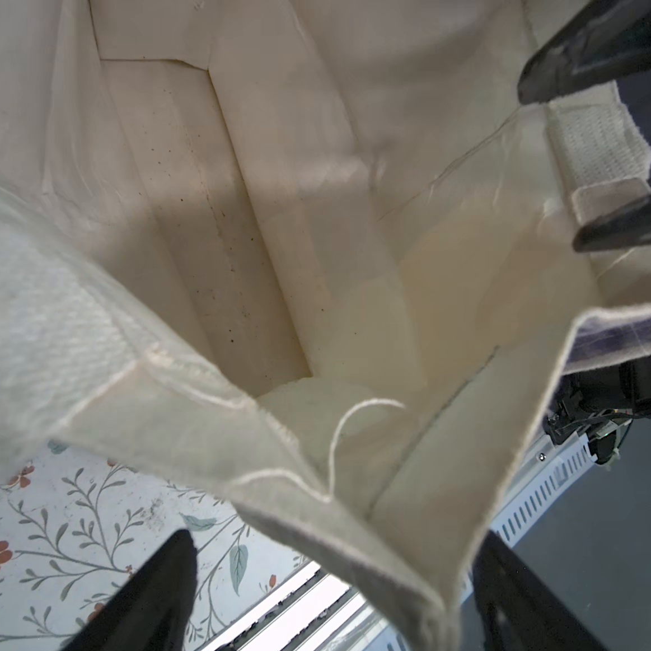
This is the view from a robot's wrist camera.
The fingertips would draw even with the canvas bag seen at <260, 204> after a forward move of 28.0 cm.
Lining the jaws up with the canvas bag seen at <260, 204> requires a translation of 6.3 cm left and 3.5 cm up.
